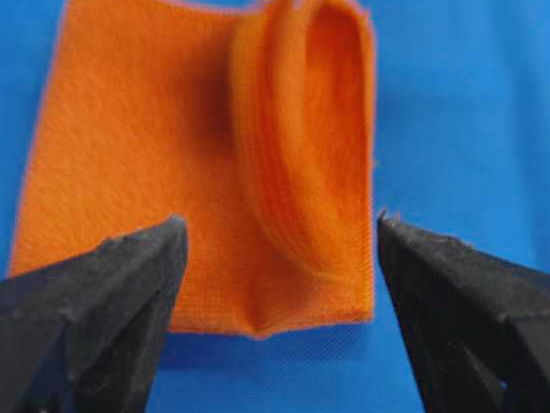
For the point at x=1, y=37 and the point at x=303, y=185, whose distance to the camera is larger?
Of the point at x=1, y=37 and the point at x=303, y=185, the more distant from the viewpoint is the point at x=1, y=37.
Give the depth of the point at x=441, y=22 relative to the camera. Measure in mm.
Seen from the camera, the point at x=441, y=22 lies at a depth of 299 millimeters.
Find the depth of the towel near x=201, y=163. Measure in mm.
The towel near x=201, y=163 is at a depth of 266 millimeters.
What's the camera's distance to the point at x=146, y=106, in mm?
The camera is separated from the point at x=146, y=106 by 278 millimeters.
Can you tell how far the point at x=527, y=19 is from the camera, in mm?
The camera is separated from the point at x=527, y=19 by 299 millimeters.
